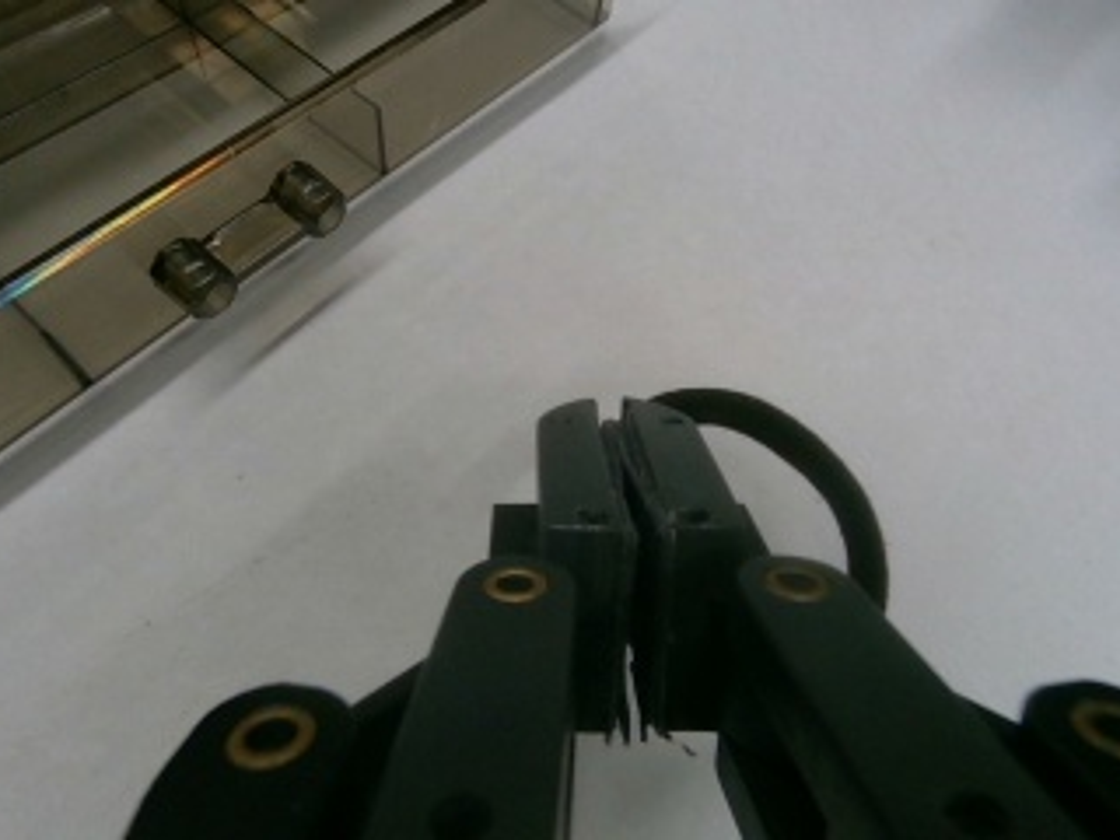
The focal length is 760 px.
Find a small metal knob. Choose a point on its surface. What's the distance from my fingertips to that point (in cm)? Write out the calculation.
Where the fingertips would meet: at (593, 470), depth ≈ 11.4 cm
Small metal knob: at (302, 194), depth ≈ 13.4 cm
Forward = object depth − fingertip depth = 13.4 − 11.4 = 2.0 cm
Right of the fingertips ≈ -5.0 cm
Down from the fingertips ≈ -4.8 cm
Distance = √(forward² + right² + down²) = √(2.0² + (-5.0)² + (-4.8)²) = 7.2 cm
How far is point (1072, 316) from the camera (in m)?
0.170
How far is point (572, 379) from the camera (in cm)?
14.9
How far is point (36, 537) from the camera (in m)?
0.125
